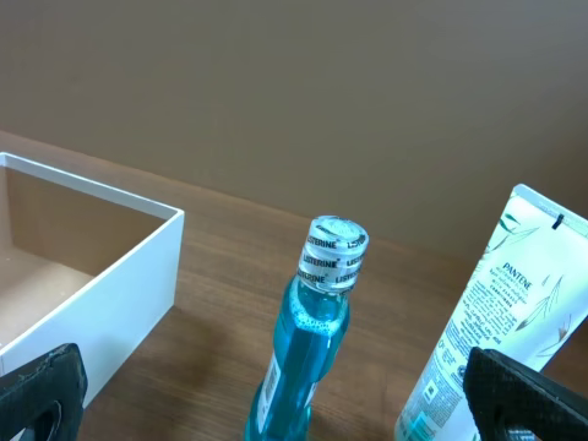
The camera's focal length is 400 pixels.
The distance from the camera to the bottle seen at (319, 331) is 0.198 metres.
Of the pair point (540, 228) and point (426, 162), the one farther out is point (426, 162).
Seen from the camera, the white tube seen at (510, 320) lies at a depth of 0.209 metres.
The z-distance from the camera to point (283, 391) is 0.215 metres.
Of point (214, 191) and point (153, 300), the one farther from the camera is point (214, 191).
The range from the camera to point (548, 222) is 0.207 metres.
